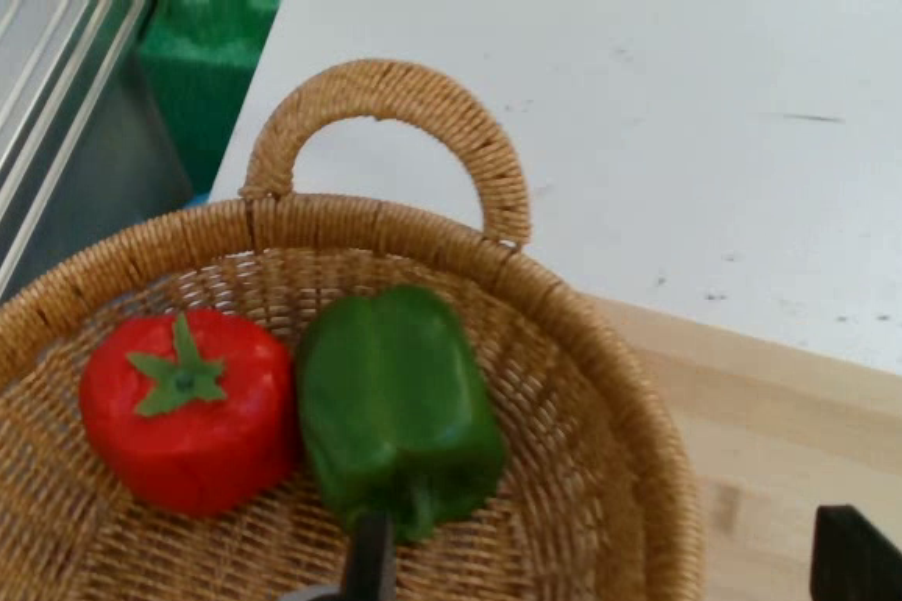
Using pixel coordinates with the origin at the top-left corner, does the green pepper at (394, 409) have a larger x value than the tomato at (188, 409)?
yes
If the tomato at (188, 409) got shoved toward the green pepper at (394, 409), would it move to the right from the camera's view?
yes
